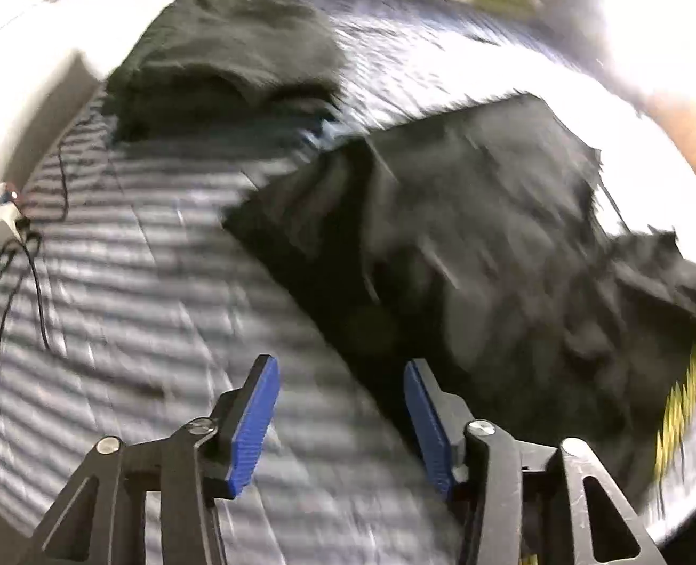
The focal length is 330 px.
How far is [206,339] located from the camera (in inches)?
8.07

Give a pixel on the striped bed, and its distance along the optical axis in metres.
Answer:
(169, 287), 0.220 metres

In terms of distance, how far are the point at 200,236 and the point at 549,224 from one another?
32.1cm

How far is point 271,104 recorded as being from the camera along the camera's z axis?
248mm

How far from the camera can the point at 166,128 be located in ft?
0.81

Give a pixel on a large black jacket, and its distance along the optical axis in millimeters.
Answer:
(488, 255), 251 millimeters

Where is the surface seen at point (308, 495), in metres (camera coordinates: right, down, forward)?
(-0.022, 0.126, 0.164)

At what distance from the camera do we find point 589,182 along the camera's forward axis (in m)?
0.33

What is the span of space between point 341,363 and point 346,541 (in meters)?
0.12

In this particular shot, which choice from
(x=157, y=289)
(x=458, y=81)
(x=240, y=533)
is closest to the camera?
(x=240, y=533)

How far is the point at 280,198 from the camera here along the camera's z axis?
0.25 m

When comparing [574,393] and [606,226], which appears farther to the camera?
[606,226]

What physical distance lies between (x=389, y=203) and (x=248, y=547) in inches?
10.51

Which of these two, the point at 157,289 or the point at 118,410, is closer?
the point at 118,410

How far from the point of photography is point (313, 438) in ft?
0.59

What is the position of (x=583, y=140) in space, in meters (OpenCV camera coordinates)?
(0.370, -0.218, 0.379)

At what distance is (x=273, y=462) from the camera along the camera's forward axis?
17.2cm

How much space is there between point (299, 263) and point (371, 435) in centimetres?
12.6

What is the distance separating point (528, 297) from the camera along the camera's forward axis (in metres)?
0.23
